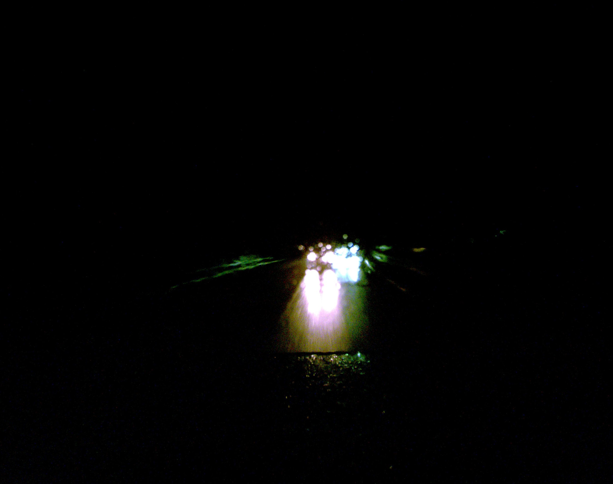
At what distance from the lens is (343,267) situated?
48.6 ft

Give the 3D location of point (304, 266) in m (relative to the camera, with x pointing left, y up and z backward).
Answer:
(0.22, -1.56, -15.07)

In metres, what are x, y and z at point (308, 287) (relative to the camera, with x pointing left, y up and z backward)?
(-0.03, -1.74, -8.73)

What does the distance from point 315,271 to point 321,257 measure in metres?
2.35

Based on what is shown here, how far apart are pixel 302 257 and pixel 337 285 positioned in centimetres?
1697

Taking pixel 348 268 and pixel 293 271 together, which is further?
pixel 348 268

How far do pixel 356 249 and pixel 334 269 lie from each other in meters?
15.4

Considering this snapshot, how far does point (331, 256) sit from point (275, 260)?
6823mm

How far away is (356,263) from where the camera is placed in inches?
676

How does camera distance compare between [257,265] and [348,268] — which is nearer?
[348,268]

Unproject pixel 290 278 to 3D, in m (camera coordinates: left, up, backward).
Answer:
(0.83, -1.64, -10.42)

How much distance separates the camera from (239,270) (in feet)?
44.7

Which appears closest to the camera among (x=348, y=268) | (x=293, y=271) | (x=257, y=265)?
(x=293, y=271)

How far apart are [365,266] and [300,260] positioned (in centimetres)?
805

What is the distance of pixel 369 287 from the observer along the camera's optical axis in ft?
27.0

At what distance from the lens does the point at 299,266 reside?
50.9 feet

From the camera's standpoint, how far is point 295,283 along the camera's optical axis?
29.4 ft

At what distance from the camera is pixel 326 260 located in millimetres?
15310

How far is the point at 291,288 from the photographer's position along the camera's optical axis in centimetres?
813

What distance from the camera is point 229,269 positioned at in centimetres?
1448

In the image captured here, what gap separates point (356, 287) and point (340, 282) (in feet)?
4.04

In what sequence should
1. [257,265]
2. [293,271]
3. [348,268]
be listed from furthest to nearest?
[257,265] → [348,268] → [293,271]
